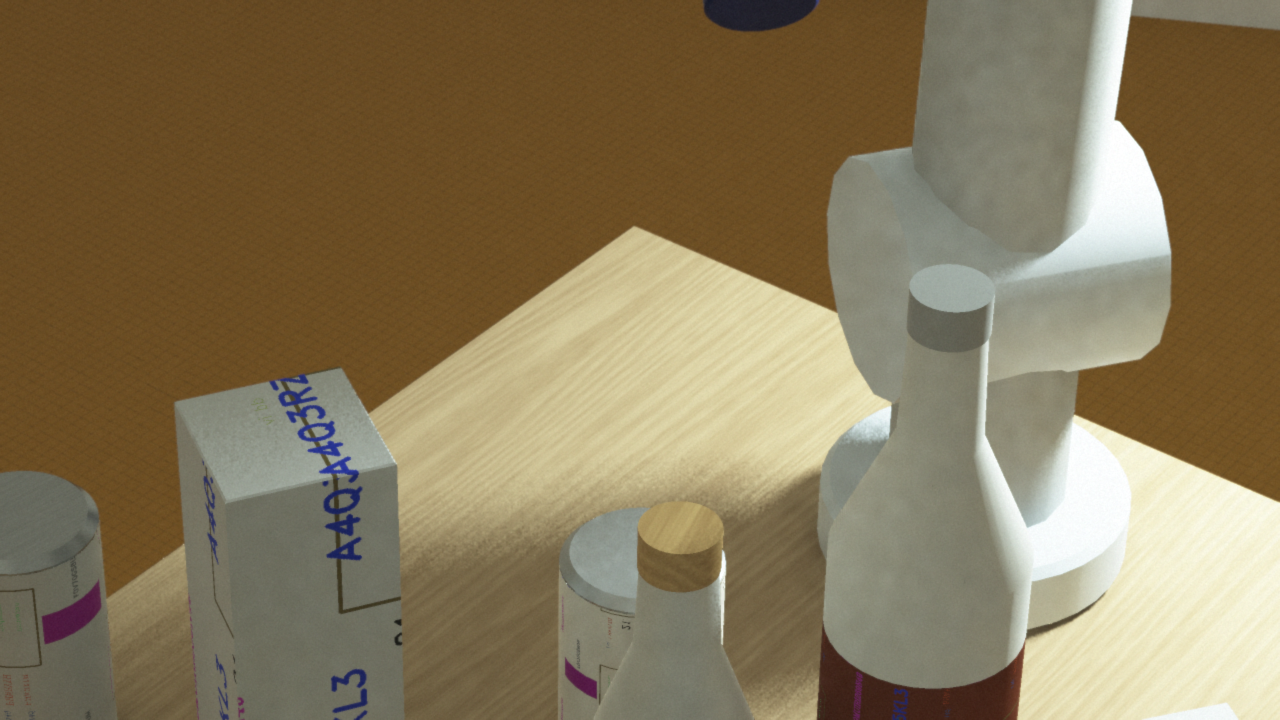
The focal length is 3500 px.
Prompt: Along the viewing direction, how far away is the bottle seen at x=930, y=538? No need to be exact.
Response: 4 feet

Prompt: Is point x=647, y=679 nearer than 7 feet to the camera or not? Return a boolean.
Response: True

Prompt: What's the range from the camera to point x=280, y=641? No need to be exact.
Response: 4 feet

